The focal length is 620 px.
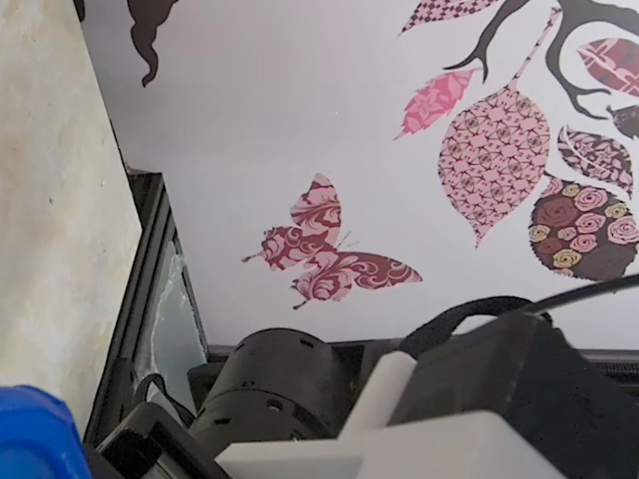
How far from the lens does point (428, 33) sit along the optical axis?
23.21 inches

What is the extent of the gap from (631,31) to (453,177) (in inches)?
6.80

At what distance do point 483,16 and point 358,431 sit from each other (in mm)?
502

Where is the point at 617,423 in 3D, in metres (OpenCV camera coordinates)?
(0.048, 0.030, 0.131)

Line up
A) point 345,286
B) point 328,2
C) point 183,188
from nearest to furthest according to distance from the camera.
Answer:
point 328,2 → point 183,188 → point 345,286

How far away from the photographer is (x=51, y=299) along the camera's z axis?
39.0 cm

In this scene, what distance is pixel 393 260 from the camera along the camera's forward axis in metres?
0.755

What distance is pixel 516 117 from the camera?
2.120ft

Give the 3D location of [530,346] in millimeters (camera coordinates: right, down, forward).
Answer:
(34, 18, 128)

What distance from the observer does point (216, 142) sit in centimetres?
64.9

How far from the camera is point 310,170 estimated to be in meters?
0.675

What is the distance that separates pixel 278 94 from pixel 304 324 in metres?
0.311

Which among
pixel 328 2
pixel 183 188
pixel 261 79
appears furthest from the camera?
pixel 183 188

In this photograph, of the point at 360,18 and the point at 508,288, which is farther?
the point at 508,288

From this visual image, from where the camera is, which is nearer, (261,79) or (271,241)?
(261,79)

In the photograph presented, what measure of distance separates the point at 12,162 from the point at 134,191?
308 mm

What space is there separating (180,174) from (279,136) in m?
0.115

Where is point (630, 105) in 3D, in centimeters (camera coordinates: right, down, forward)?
(24.6, -10.8, 64.2)

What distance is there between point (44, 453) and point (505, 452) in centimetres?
7.4

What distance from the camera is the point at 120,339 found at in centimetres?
51.8

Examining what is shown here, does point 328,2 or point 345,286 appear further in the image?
point 345,286

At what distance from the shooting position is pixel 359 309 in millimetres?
808

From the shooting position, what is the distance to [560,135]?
659mm
